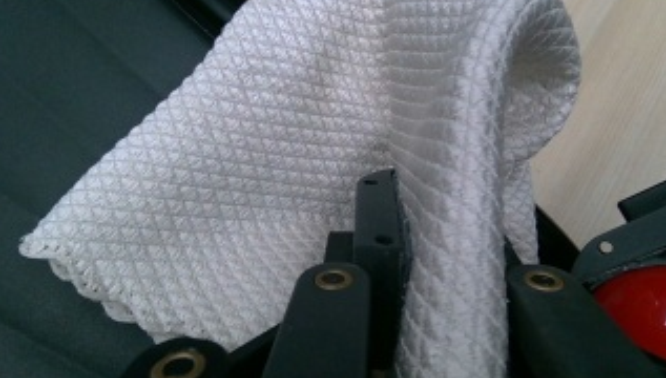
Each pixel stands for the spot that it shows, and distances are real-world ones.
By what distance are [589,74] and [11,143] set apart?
0.997 ft

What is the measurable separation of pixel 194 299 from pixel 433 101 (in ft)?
0.33

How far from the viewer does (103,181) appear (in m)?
0.14

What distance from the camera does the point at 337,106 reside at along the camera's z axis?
0.17m

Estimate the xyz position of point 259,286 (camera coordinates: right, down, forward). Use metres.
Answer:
(-0.025, 0.033, 0.159)

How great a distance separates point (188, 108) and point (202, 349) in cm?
10.6

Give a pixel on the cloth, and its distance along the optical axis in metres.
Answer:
(347,114), 0.165 metres

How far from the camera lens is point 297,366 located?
5.6cm

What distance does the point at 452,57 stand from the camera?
0.317 ft

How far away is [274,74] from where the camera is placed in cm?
15.8

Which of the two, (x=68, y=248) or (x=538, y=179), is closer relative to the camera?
(x=68, y=248)

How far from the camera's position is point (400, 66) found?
14.1 cm

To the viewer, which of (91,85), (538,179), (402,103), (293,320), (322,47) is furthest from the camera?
(538,179)

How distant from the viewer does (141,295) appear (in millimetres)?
145

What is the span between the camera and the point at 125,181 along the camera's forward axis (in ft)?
0.48

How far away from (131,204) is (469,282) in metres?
0.11

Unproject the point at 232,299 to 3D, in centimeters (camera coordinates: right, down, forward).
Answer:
(-3.3, 3.7, 15.4)

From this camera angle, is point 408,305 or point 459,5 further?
point 459,5
